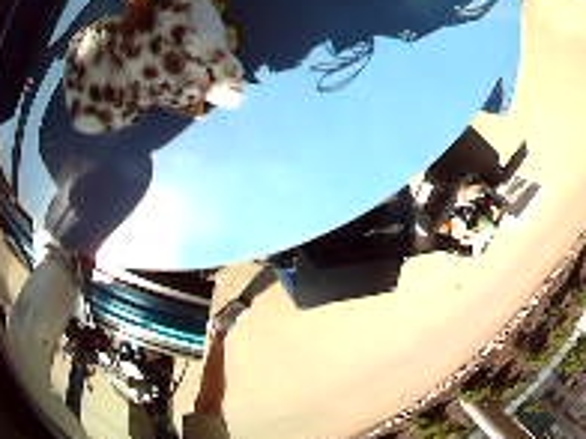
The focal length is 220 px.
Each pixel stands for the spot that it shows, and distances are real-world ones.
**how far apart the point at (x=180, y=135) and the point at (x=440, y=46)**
Approximately 314mm.

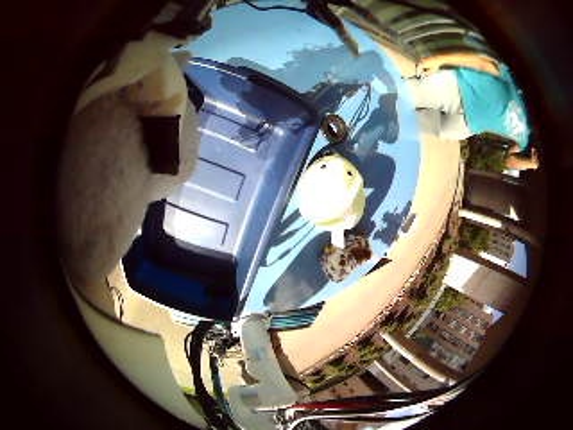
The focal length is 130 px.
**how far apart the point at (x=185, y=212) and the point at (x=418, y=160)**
Approximately 839mm.

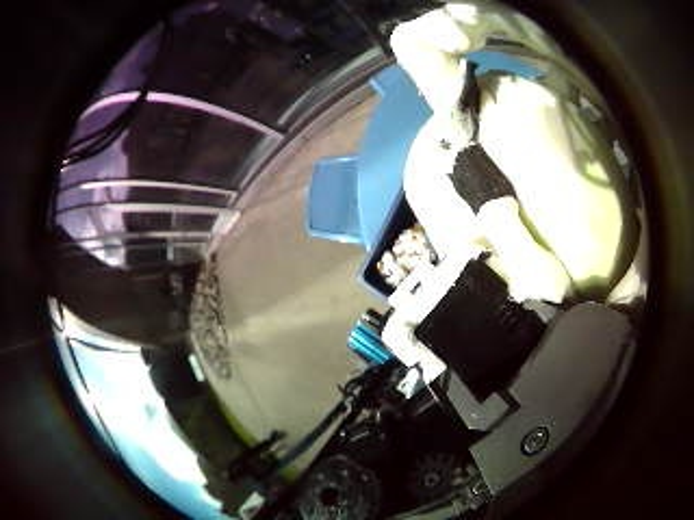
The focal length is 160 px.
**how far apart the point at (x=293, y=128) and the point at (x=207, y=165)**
Approximately 1096mm.

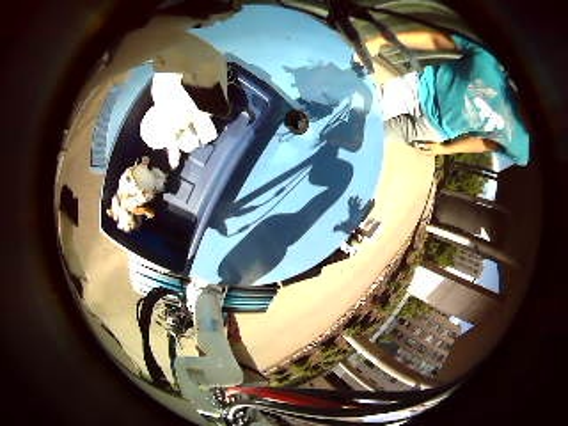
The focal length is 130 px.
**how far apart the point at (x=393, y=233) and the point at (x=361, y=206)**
Approximately 3810mm.

